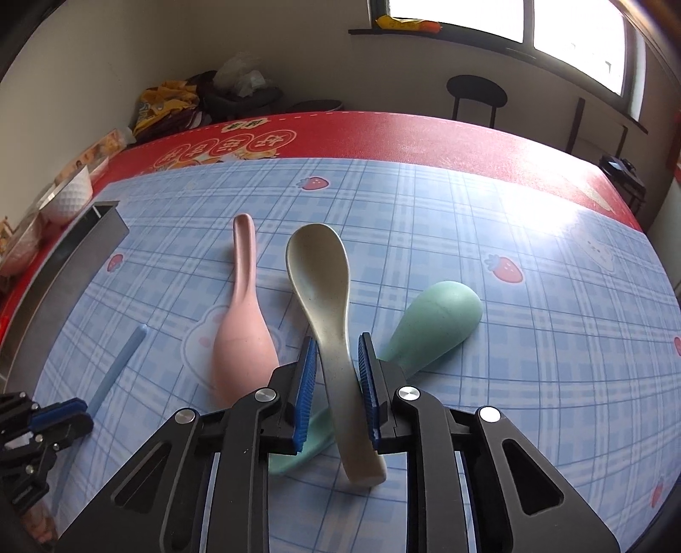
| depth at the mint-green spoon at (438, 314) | 0.123 m. |
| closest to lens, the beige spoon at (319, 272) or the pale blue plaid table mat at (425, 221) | The beige spoon. |
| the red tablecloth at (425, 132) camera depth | 0.312 m. |
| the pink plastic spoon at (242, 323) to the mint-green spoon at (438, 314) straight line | 0.098 m. |
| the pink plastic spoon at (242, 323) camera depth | 0.127 m. |
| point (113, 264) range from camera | 0.200 m. |
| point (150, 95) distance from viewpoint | 0.632 m. |
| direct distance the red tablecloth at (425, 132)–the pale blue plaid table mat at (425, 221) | 0.213 m. |
